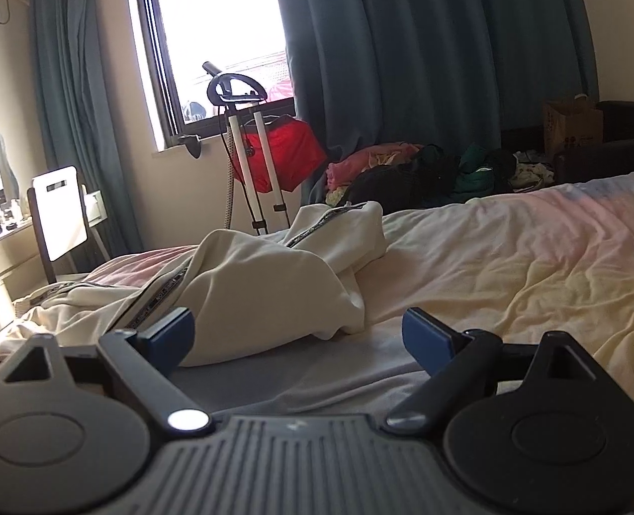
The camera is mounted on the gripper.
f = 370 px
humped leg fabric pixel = (272, 285)
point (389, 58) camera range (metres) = 1.5
